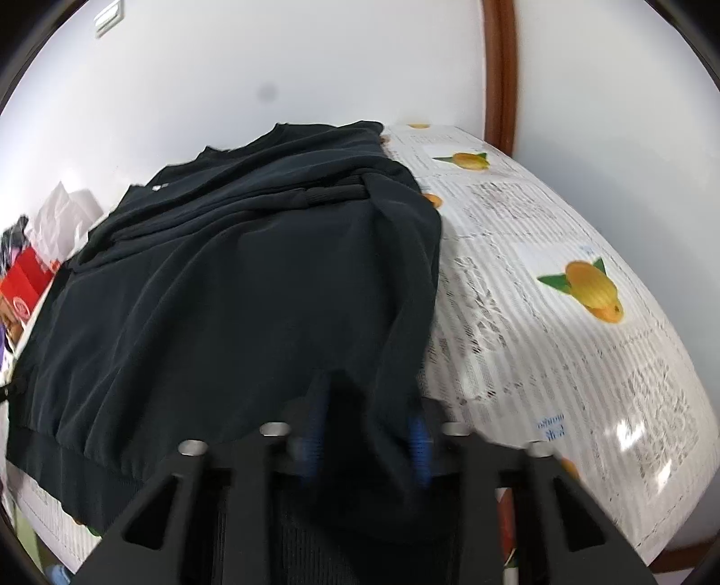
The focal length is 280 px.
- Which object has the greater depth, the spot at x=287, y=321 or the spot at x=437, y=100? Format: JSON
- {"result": "spot at x=437, y=100"}
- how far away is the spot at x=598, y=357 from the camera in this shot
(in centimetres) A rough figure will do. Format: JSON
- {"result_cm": 12}
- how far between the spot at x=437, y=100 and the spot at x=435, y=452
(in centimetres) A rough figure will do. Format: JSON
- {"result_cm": 62}
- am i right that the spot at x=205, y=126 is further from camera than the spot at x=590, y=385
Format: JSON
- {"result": true}
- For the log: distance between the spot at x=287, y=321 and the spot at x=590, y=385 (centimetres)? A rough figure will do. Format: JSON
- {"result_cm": 17}
